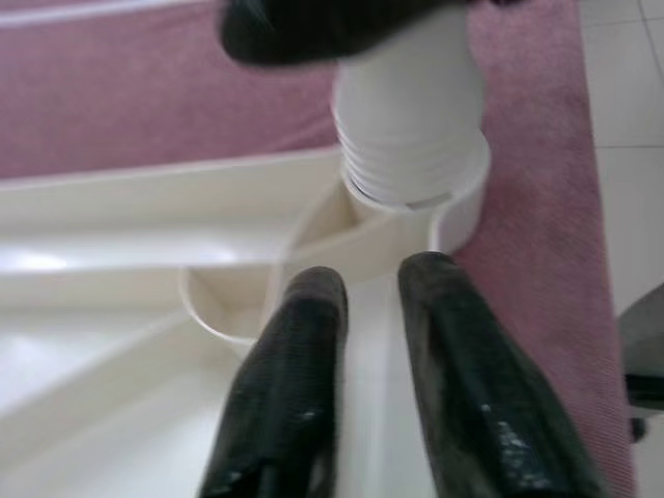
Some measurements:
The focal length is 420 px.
- does the spot at (424,181) sit closer to the lens than the spot at (153,25) does
- yes
- What's the depth to the spot at (606,330)?
- 145 mm
- Tell me the distance from the viewpoint to the spot at (420,133).
- 128 mm
- What's the range from the camera to the spot at (615,455)?
- 125 mm
- Estimate how far from the lens the spot at (556,324) is.
- 152 mm
- Straight-line distance, the spot at (420,133) to the spot at (223,313)?
- 109 mm
- what depth is the spot at (223,313) at
- 178 mm
